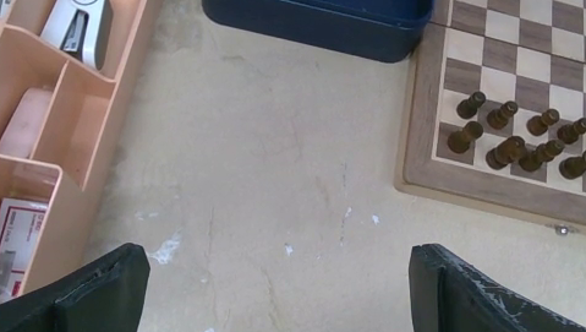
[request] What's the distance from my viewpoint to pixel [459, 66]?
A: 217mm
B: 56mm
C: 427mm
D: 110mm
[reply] C
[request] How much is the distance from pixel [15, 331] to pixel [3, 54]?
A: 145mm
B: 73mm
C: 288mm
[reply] C
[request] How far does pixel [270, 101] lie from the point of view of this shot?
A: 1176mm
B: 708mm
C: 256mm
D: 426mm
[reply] D
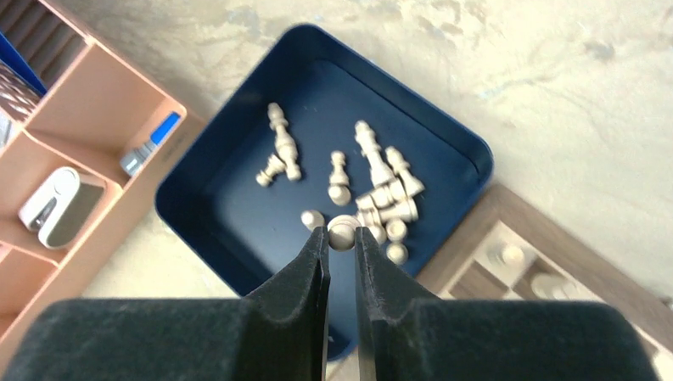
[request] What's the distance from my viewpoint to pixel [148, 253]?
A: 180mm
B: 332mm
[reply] B
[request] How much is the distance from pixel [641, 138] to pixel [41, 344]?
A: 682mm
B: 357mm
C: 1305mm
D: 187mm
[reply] B
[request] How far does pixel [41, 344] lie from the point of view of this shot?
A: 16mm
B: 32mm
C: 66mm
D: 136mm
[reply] B
